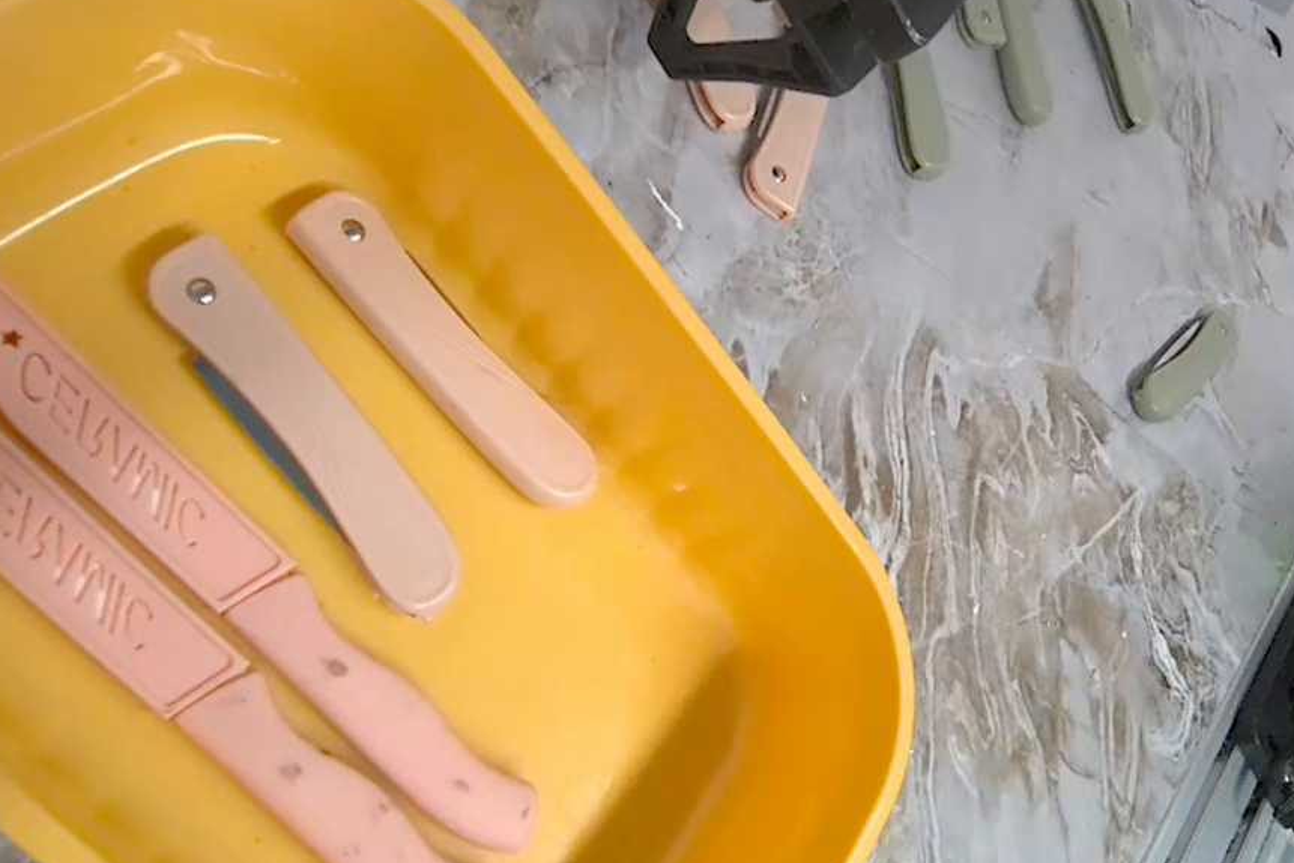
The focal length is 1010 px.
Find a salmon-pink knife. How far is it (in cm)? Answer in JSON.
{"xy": [59, 402], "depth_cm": 21.6}
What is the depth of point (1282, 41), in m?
0.669
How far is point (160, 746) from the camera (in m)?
0.221
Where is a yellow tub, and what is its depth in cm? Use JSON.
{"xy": [199, 69], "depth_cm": 22.9}
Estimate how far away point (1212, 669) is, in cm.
47.3
